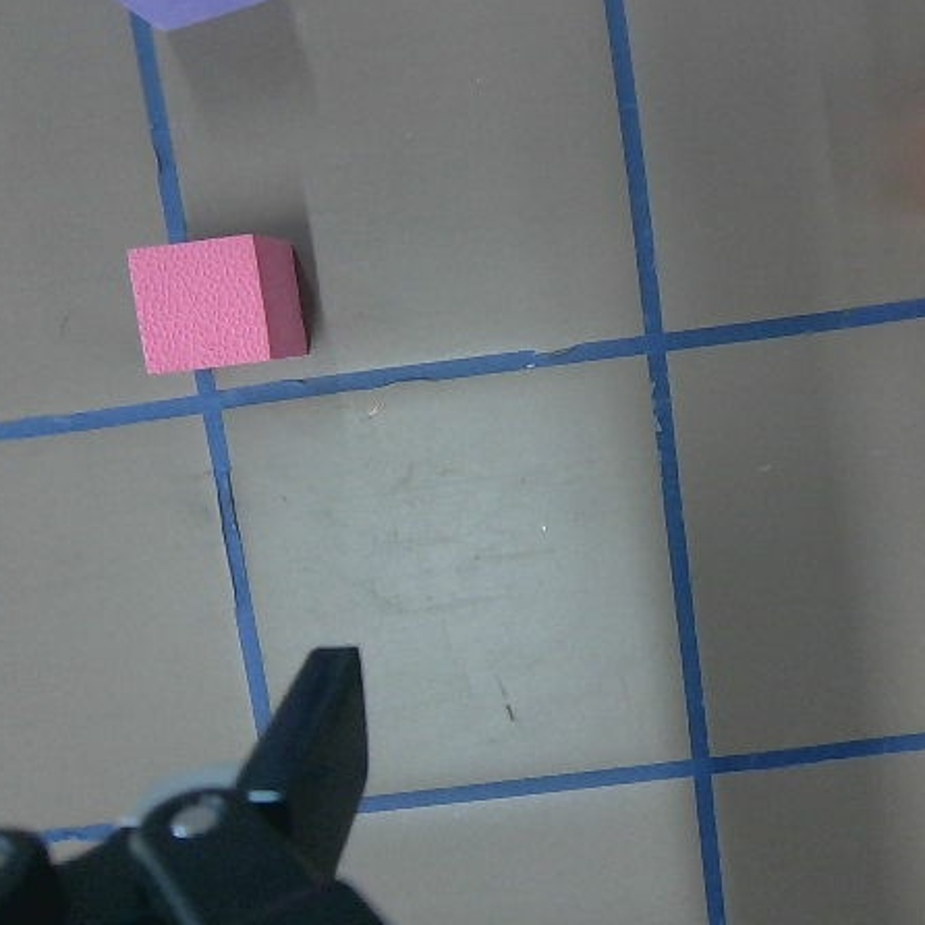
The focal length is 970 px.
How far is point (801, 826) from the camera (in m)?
0.552
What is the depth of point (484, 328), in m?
0.514
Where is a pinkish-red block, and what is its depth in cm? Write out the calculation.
Pixel: (216, 301)
Endpoints: (137, 313), (297, 292)
Apparent size = √((297 - 137)² + (313 - 292)²) = 161 px
Real size ≈ 7.6 cm
Depth = focal length · real size / apparent size = 970 · 7.6 / 161 = 45.8 cm
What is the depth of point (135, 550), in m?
0.534
